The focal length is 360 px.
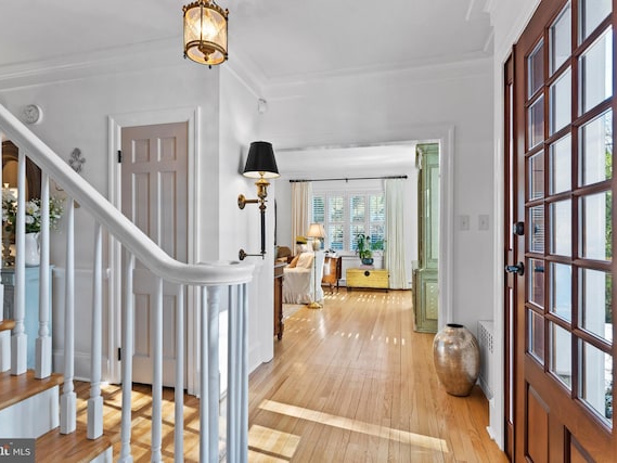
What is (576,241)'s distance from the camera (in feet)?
3.88

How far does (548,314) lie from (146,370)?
260cm

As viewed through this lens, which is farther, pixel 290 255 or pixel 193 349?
pixel 290 255

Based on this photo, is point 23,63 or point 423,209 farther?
point 423,209

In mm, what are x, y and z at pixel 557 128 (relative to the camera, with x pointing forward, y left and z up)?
(1323, -902, 373)

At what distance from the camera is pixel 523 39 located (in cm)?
165

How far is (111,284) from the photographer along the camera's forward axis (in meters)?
2.68

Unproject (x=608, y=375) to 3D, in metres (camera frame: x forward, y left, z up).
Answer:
(1.02, -0.83, -0.40)

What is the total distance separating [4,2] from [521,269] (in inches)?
126

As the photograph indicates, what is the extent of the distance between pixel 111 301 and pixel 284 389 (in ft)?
4.57

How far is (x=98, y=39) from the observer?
8.37 ft

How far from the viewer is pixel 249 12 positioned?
226 cm

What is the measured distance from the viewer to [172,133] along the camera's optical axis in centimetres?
267

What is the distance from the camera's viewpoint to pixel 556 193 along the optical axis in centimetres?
134

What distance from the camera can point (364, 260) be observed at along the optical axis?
742cm

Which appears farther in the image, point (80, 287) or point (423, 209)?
point (423, 209)

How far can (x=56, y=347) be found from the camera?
9.34ft

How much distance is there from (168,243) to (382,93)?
2.07 meters

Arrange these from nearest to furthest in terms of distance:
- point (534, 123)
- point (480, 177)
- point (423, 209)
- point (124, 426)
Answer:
point (124, 426)
point (534, 123)
point (480, 177)
point (423, 209)

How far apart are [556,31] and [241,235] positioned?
91.1 inches

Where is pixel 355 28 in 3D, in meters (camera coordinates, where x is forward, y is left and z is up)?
(2.44, -0.31, 1.36)

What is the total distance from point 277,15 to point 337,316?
3.79 m

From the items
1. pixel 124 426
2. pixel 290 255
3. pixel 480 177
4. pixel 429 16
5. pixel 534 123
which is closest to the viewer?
pixel 124 426
